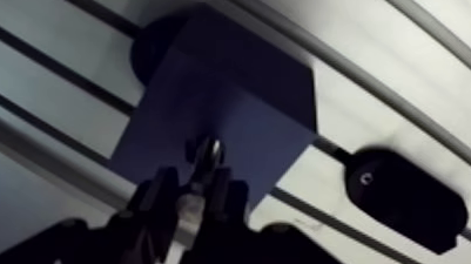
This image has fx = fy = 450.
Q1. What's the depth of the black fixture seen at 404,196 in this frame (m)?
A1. 0.286 metres

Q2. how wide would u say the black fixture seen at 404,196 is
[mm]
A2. 44 millimetres

